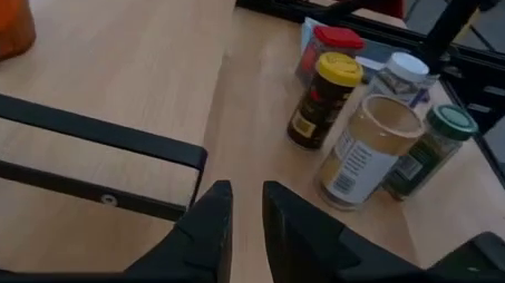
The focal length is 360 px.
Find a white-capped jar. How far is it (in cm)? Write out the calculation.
Pixel: (397, 81)
Endpoints: (380, 72), (425, 83)
Size in pixels = √((425 − 380)² + (83 − 72)²) = 46 px
Actual size ≈ 5.2 cm
Depth = focal length × actual size / size in pixels = 360 × 5.2 / 46 = 40.7 cm
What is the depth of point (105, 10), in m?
0.276
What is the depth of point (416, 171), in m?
0.378
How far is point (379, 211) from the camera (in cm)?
38.7
